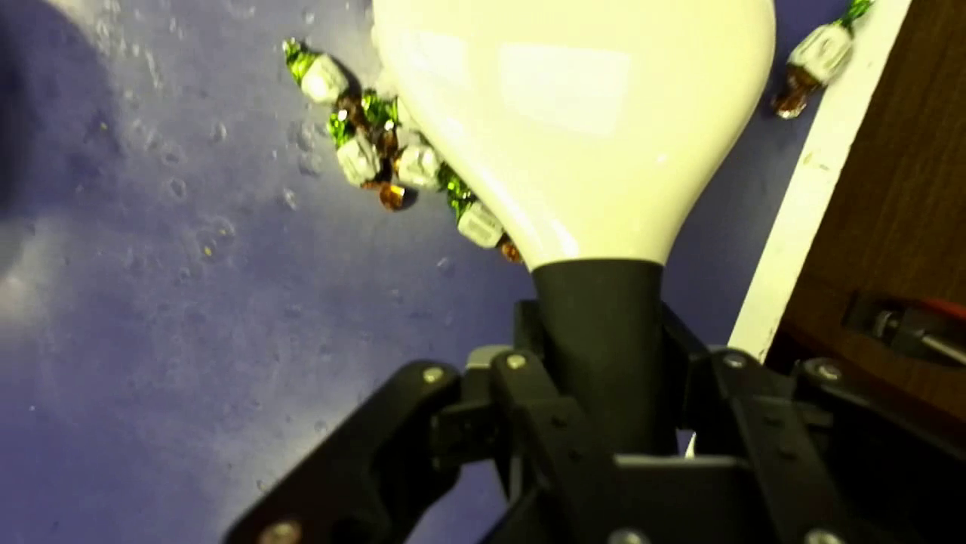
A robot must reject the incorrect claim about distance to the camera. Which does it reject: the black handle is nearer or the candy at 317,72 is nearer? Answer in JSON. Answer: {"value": "the candy is nearer"}
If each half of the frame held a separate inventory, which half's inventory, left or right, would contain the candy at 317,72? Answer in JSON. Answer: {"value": "left"}
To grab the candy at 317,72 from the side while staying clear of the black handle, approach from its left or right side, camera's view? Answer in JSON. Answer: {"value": "left"}
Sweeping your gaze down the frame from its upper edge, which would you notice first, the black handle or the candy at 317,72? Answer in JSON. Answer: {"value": "the candy"}
